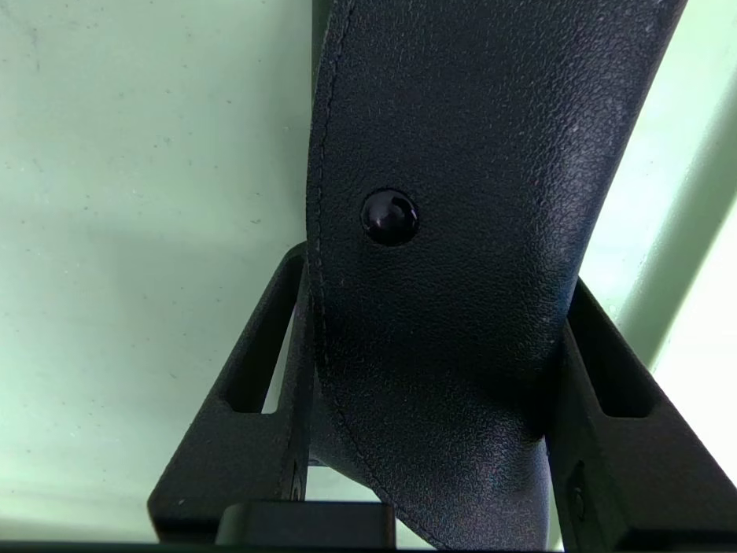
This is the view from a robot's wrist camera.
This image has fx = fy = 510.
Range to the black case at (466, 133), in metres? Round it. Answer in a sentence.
The range from the camera to the black case at (466, 133) is 0.09 m.

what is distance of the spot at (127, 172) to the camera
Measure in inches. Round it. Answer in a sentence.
The spot at (127, 172) has a depth from the camera of 5 in.

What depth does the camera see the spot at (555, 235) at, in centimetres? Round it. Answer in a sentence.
Along the camera's viewing axis, the spot at (555, 235) is 9 cm out.

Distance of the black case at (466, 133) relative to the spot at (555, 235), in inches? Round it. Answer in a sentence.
The direct distance between the spot at (555, 235) and the black case at (466, 133) works out to 1 in.

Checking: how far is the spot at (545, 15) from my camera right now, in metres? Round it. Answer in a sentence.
The spot at (545, 15) appears at a camera distance of 0.08 m.

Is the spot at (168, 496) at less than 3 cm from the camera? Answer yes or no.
No.

